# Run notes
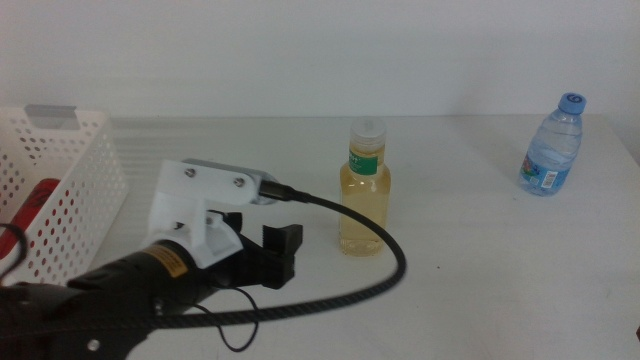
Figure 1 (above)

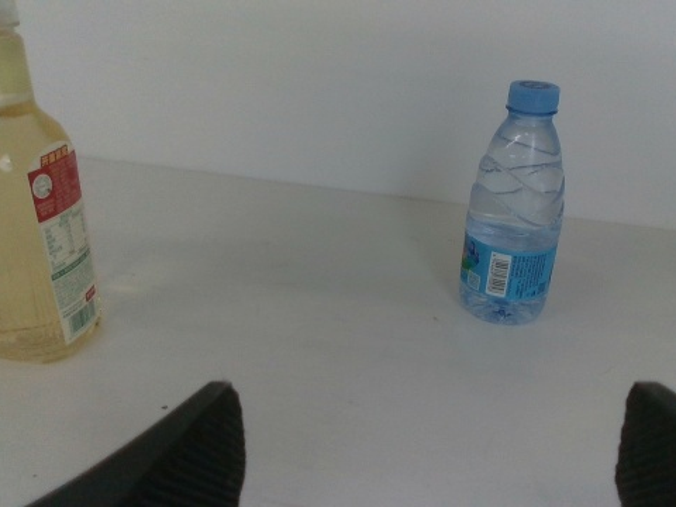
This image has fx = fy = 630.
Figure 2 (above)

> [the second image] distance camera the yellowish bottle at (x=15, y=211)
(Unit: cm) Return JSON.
{"estimate_cm": 34}
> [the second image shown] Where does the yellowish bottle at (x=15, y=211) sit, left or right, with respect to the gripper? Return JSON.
{"estimate": "left"}
